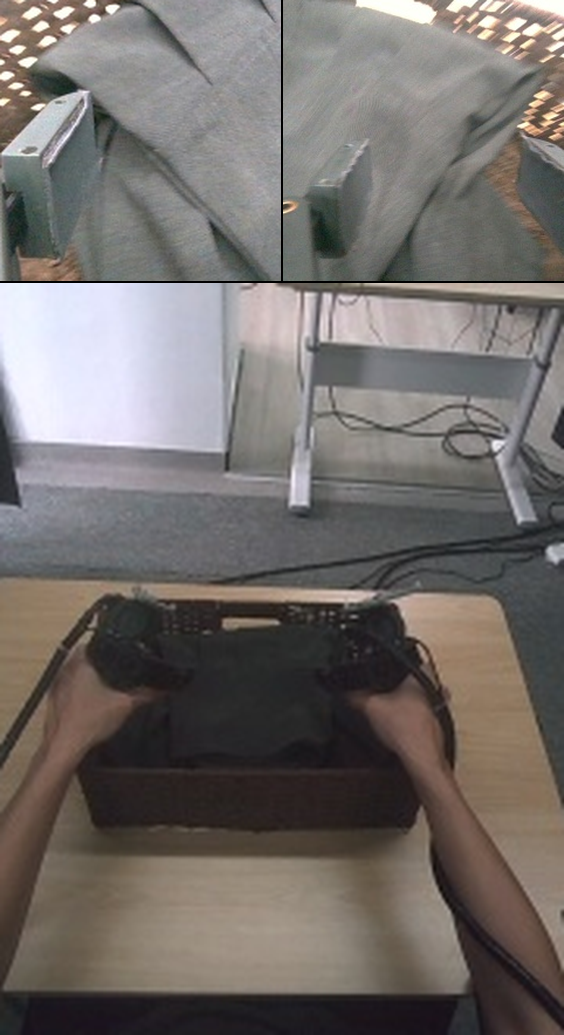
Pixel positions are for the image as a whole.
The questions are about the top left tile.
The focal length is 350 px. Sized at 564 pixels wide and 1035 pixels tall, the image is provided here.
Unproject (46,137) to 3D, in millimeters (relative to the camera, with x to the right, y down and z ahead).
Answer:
(-21, -1, 82)

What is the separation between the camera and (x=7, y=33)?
17.1 cm

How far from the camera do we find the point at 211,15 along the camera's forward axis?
185 millimetres

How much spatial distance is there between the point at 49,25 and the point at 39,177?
0.13m

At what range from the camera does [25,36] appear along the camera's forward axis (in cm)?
17.8

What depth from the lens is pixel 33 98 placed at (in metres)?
0.21

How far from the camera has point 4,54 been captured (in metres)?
0.18

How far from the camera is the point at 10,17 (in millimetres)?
165

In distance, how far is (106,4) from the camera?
19.1cm

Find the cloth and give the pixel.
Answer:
(257, 90)

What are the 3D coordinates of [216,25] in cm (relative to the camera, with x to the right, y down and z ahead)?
(4.1, -6.2, 18.5)

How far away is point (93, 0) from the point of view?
184 mm
